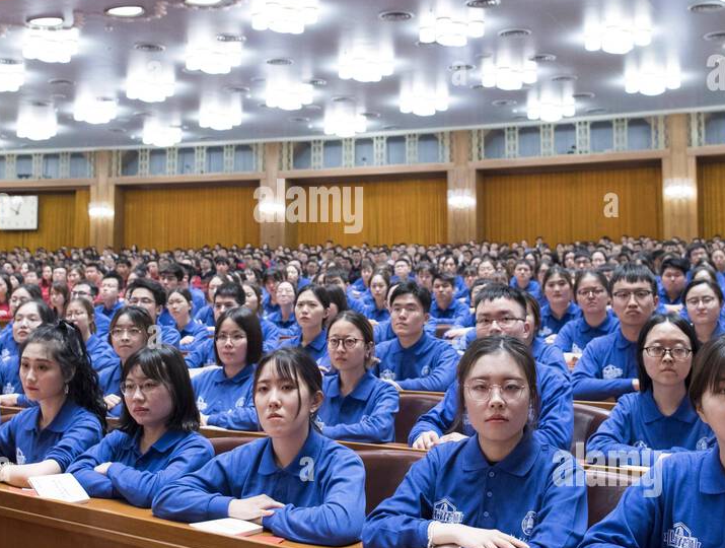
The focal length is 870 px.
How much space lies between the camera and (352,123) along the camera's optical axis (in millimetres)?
16802

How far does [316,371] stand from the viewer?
9.58 feet

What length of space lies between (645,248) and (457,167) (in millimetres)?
5918

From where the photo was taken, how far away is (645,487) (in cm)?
229

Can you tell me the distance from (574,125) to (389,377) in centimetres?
1270

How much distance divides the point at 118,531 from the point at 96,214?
1961 centimetres

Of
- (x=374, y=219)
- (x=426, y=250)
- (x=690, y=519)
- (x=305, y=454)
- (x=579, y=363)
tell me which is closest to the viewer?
(x=690, y=519)

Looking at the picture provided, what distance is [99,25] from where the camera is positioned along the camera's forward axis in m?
9.87

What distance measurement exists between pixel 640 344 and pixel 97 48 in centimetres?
915

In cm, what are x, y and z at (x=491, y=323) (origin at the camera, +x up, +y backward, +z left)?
(-24, -434, -63)

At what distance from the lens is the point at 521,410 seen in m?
2.51

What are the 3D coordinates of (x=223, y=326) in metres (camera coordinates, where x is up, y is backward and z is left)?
(-0.28, -4.71, 0.76)

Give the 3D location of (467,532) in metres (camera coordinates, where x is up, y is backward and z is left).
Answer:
(-0.63, -2.18, -0.26)

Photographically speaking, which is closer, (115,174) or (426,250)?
(426,250)

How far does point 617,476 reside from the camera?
285 cm

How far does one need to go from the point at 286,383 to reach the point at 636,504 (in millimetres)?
1093

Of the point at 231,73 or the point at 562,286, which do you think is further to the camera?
the point at 231,73

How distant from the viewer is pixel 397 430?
4.49m

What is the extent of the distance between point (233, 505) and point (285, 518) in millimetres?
288

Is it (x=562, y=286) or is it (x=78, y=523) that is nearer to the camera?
(x=78, y=523)

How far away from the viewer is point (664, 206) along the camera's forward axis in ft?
53.2

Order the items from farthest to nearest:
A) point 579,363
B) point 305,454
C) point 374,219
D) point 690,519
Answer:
point 374,219 → point 579,363 → point 305,454 → point 690,519

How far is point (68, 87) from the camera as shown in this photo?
44.1ft
